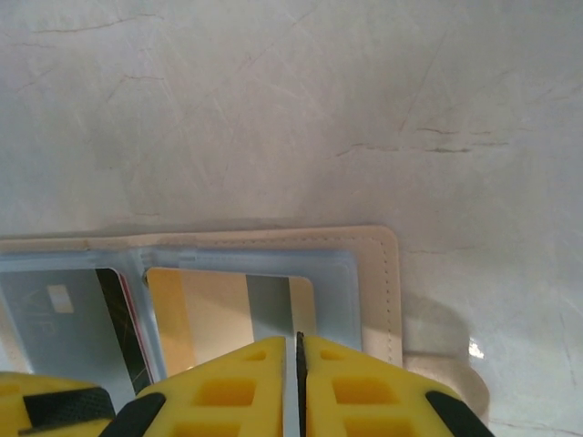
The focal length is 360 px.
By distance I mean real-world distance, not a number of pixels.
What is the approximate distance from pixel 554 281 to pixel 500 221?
2.1 cm

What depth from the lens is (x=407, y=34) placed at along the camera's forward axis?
8.2cm

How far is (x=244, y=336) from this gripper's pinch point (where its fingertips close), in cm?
2.5

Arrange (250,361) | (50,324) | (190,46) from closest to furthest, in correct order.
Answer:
(250,361) → (190,46) → (50,324)

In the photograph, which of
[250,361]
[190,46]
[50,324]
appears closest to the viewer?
[250,361]

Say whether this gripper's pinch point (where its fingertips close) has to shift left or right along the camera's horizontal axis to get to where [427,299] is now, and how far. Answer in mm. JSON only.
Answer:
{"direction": "right", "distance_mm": 38}

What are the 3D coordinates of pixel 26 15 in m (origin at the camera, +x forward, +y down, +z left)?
(0.106, -0.061, 0.078)

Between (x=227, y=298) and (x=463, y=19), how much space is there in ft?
0.312

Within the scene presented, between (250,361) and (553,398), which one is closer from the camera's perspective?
(250,361)

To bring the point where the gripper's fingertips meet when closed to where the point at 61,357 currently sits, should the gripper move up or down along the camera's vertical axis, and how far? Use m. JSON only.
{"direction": "down", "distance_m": 0.019}

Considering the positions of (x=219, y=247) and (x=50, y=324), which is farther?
(x=50, y=324)

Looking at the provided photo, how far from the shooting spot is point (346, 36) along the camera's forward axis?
85mm

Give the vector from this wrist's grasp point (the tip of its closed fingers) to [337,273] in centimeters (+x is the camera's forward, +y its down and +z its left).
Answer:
(0.9, -2.0, -1.3)

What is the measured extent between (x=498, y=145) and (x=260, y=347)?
7.3cm

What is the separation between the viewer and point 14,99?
0.116 meters

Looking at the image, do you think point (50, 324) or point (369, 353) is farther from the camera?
point (50, 324)

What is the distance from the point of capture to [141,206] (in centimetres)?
11.6

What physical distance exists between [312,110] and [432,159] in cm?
3.2

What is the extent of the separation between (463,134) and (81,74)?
0.109m

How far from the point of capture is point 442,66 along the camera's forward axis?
0.268 ft

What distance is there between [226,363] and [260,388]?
0.45 inches

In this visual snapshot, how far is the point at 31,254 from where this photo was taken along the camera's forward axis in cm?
13.3

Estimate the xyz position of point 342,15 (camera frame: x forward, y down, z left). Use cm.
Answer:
(8.4, -4.8, -1.3)

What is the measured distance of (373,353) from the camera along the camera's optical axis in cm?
10.7

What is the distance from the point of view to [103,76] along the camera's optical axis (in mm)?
105

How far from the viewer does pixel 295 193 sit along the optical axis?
0.330 feet

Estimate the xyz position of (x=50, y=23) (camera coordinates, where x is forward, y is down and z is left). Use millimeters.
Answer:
(105, -58, 70)
